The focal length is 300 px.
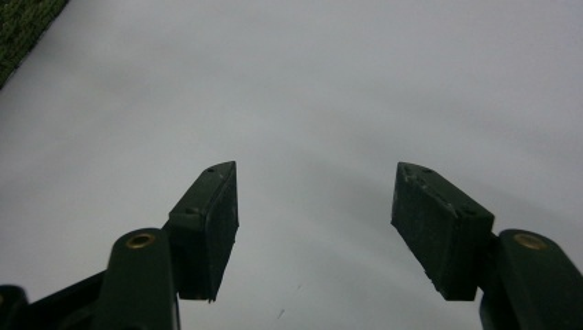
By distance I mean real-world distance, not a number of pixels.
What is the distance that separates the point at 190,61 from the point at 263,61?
0.068 metres

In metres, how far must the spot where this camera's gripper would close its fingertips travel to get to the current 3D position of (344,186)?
0.084

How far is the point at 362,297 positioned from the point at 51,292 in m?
0.225

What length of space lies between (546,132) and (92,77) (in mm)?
357

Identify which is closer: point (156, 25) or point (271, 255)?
point (271, 255)

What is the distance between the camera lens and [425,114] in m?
0.191

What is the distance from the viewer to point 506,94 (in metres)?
0.182

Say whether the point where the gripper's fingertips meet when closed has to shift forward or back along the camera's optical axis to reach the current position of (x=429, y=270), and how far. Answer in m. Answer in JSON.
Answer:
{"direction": "back", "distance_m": 0.031}

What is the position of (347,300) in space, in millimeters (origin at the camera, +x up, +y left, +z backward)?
(-78, -32, -171)

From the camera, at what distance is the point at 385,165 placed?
189 millimetres

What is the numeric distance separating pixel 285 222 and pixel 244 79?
0.386 ft

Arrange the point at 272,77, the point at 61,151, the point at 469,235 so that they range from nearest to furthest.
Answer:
the point at 469,235 → the point at 272,77 → the point at 61,151

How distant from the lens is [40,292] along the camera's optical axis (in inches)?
8.76

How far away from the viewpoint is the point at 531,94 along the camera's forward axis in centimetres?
17.9

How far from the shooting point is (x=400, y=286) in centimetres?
16.6

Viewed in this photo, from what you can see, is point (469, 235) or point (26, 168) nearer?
point (469, 235)

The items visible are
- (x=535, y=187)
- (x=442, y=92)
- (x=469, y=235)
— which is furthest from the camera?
(x=442, y=92)

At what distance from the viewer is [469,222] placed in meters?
0.068

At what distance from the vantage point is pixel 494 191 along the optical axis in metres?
0.168

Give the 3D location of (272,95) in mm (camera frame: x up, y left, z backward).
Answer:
(52, 14, -225)

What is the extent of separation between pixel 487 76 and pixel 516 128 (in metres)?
0.038

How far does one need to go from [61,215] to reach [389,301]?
0.255 meters

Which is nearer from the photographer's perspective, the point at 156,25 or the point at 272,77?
the point at 272,77

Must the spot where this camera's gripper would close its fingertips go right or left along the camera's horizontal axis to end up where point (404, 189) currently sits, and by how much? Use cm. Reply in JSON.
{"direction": "right", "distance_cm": 2.7}

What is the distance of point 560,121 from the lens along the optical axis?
0.170 m

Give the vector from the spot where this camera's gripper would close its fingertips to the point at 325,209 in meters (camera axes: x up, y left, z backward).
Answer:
(-0.022, -0.013, -0.078)

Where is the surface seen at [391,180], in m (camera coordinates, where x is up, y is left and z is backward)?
(-0.010, -0.062, -0.185)
